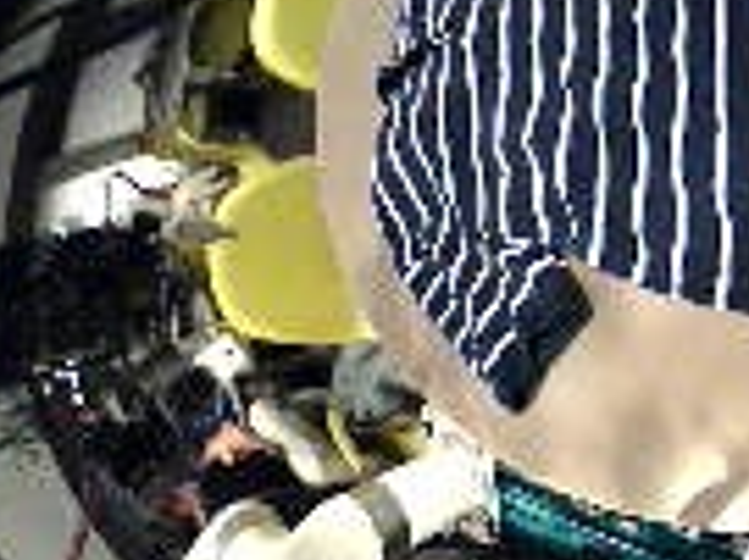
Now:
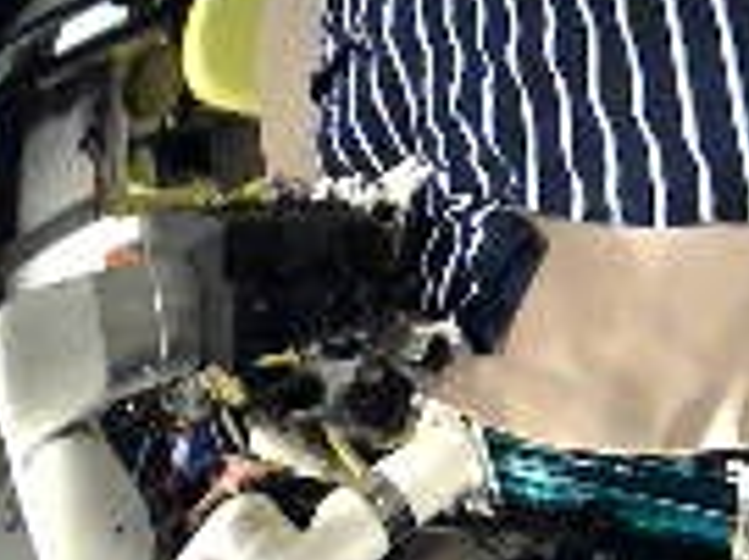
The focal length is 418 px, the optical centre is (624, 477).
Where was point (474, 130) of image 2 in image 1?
[543, 170]
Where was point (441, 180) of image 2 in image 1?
[499, 217]
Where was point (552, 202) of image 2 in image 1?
[612, 262]
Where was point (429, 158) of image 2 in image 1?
[490, 189]
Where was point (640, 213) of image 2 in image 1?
[701, 293]
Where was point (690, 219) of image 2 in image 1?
out of view
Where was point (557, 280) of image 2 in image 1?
[600, 346]
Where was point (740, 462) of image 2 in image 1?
[748, 540]
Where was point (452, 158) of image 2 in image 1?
[514, 195]
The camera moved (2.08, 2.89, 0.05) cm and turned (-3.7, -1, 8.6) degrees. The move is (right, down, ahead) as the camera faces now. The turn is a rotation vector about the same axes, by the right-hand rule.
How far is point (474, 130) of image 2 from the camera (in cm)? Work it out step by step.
Same point in image 1: (543, 170)
Lens distortion: too large to triangulate
Estimated depth ≈ 23.1 cm
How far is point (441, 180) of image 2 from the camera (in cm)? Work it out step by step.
Same point in image 1: (499, 217)
Lens distortion: too large to triangulate
Estimated depth ≈ 27.0 cm
